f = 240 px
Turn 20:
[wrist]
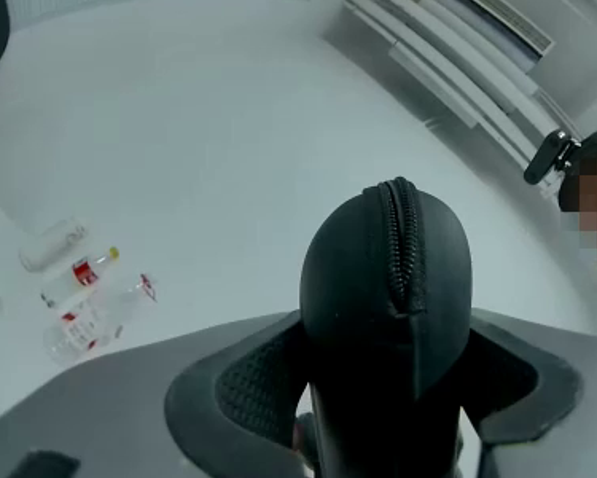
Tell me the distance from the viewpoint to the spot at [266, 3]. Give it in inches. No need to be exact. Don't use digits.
Forty-three inches.
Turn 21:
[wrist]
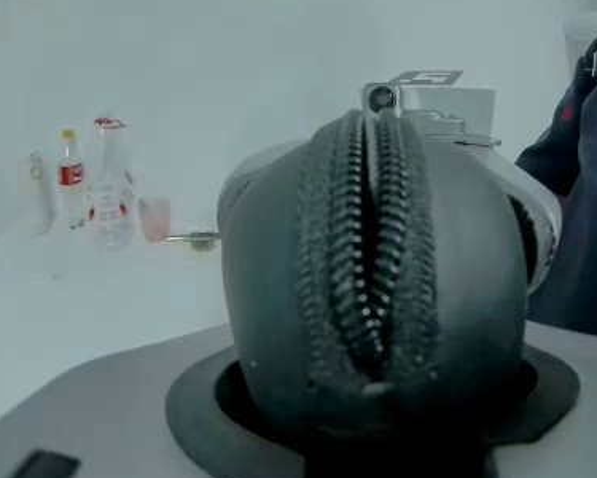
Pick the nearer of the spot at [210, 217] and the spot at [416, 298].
The spot at [416, 298].
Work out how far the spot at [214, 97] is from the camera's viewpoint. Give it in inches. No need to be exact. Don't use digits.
Twenty-one inches.
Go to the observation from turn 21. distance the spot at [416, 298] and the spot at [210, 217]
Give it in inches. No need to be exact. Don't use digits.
Twenty-seven inches.
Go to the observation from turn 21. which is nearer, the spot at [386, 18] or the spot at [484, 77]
The spot at [386, 18].
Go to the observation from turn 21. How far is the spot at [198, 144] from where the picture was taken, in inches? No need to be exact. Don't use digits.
Twenty-three inches.
